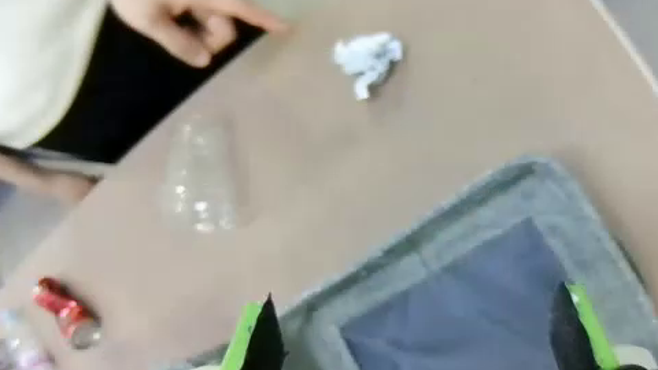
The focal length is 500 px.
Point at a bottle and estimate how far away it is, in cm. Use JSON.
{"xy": [14, 358], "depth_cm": 60.9}
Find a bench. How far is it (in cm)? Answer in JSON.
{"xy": [501, 26], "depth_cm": 43.0}
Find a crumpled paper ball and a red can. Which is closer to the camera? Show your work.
Crumpled paper ball: at (368, 63), depth ≈ 44.6 cm
Red can: at (62, 310), depth ≈ 57.3 cm
Comparison: 44.6 < 57.3
Closer: crumpled paper ball
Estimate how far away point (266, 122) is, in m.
0.512
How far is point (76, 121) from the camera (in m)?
0.618
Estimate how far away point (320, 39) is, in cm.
49.8
